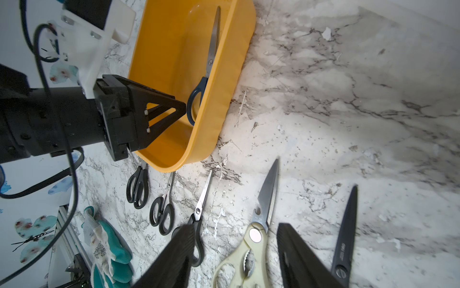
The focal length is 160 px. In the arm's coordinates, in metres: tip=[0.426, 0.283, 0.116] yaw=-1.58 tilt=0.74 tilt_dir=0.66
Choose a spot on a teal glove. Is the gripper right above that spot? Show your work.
Teal glove: pixel (111, 270)
Where the gripper would land: (277, 198)
Error right in the image ≈ -0.330 m
Error up in the image ≈ -0.168 m
Image right, in the arm's axes = (cos(yaw), sin(yaw)) = (cos(-1.58), sin(-1.58)) = (-0.009, -1.000)
Image up, in the arm's axes = (-sin(yaw), cos(yaw)) = (1.000, -0.009)
Move = error right × image right + error up × image up = -0.330 × (-0.009, -1.000) + (-0.168) × (1.000, -0.009) = (-0.165, 0.332) m
Goal = tip + move = (0.426, 0.283) + (-0.165, 0.332) = (0.261, 0.615) m
Distance to move = √((-0.165)² + 0.332²) = 0.371 m
Lined up (within 0.02 m)? 0.371 ≥ 0.02, so no
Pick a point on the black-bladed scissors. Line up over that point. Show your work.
Black-bladed scissors: pixel (138, 182)
Where the gripper would land: (277, 198)
Error right in the image ≈ -0.271 m
Error up in the image ≈ -0.002 m
Image right, in the arm's axes = (cos(yaw), sin(yaw)) = (cos(-1.58), sin(-1.58)) = (-0.009, -1.000)
Image up, in the arm's axes = (-sin(yaw), cos(yaw)) = (1.000, -0.009)
Move = error right × image right + error up × image up = -0.271 × (-0.009, -1.000) + (-0.002) × (1.000, -0.009) = (0.000, 0.271) m
Goal = tip + move = (0.426, 0.283) + (0.000, 0.271) = (0.426, 0.554) m
Distance to move = √(0.000² + 0.271²) = 0.271 m
Lined up already (within 0.02 m)? 0.271 ≥ 0.02, so no
